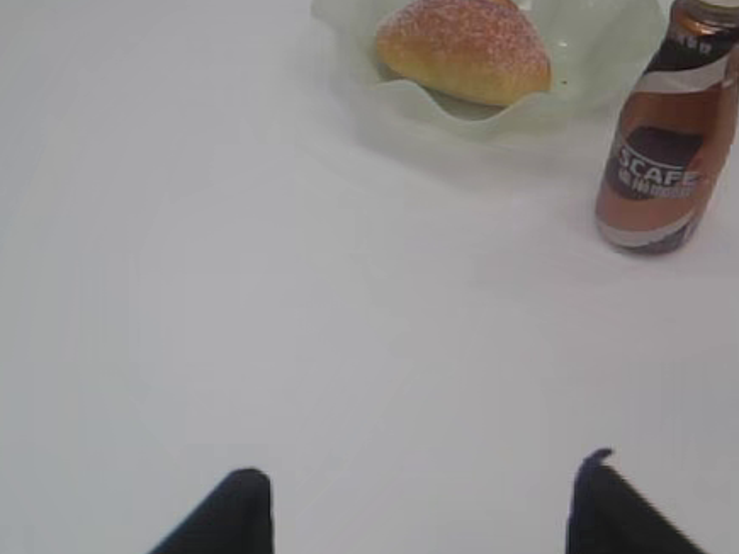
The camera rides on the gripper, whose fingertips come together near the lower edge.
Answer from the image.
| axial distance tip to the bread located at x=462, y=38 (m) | 0.413 |
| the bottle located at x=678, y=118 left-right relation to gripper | right |
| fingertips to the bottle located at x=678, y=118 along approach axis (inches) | 11.6 |
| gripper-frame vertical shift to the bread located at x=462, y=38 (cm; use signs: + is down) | -4.4 |
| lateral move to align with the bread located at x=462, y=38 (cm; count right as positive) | 2.9 |
